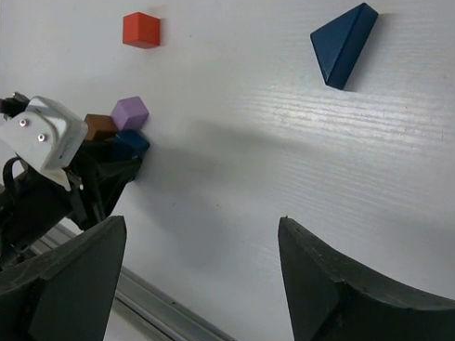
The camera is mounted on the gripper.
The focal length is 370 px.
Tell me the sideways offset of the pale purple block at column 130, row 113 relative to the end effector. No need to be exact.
left by 92 mm
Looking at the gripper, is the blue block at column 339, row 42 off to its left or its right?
right
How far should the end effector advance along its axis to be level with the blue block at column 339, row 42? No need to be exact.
148 mm
